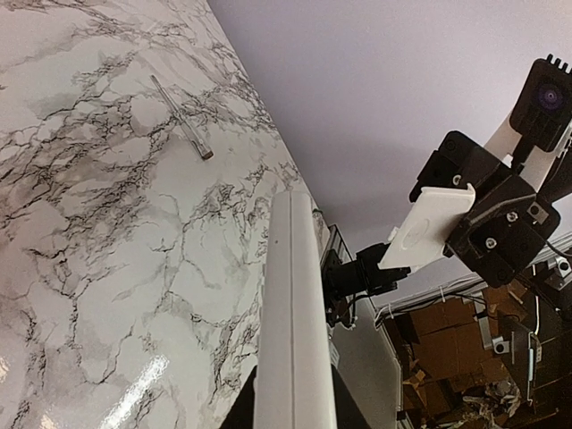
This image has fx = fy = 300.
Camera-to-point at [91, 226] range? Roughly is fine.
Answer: 197 millimeters.
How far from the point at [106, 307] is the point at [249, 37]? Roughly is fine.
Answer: 687 millimeters.
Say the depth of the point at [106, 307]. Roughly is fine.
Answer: 185 millimeters.
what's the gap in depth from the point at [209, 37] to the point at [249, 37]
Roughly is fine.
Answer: 121 millimeters.
